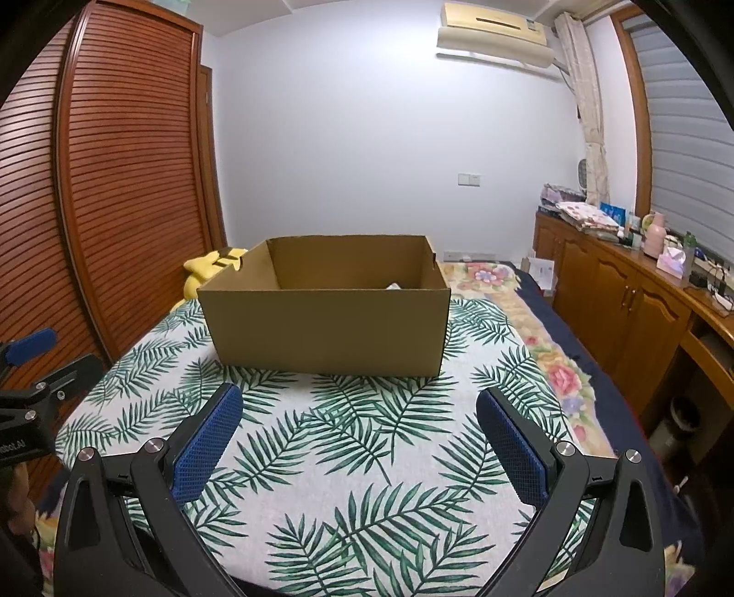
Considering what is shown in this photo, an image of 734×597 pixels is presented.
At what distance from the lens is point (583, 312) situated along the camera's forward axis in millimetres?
1300

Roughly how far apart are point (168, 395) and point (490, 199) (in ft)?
7.24

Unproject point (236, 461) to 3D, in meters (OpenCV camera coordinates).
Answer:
(-0.124, 0.159, 0.235)

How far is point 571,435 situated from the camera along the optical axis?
0.23 meters

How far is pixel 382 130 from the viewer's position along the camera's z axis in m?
1.73

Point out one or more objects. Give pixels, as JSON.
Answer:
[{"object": "wooden sideboard", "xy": [632, 293]}]

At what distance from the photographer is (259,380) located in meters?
0.35

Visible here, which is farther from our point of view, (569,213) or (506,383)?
(569,213)

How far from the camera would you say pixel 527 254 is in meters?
2.03

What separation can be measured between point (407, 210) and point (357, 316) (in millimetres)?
1873

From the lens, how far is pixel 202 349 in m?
0.41

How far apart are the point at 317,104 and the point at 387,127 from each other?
547 mm

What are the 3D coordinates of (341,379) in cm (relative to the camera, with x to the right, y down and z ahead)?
(-2.2, 9.5, 35.0)

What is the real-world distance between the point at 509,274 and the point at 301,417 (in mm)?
1300

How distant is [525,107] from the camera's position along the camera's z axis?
1.47 meters

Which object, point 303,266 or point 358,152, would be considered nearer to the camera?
point 303,266

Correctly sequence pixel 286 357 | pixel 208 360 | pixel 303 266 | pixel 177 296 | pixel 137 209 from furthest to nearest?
pixel 177 296 > pixel 137 209 > pixel 303 266 > pixel 208 360 > pixel 286 357

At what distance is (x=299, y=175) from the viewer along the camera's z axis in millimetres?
1944
